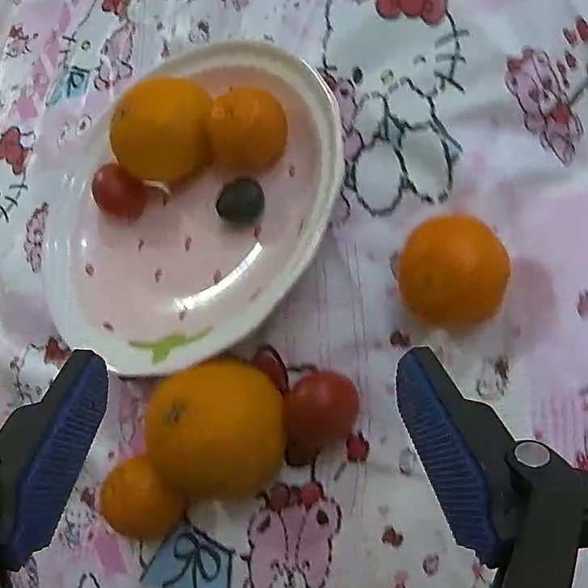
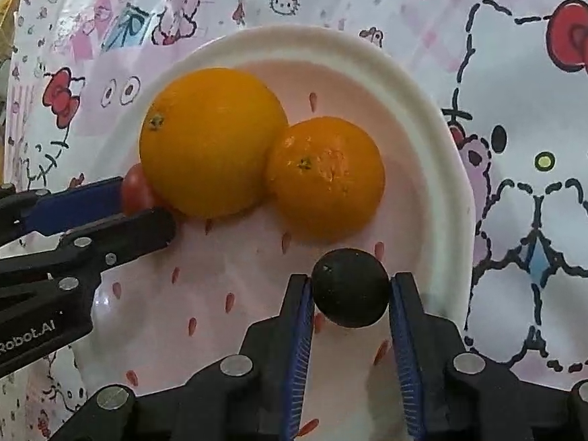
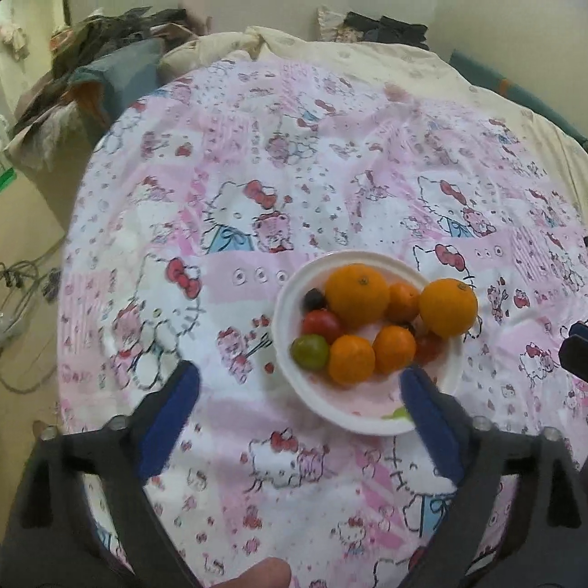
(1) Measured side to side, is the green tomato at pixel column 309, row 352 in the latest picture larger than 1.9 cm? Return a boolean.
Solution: True
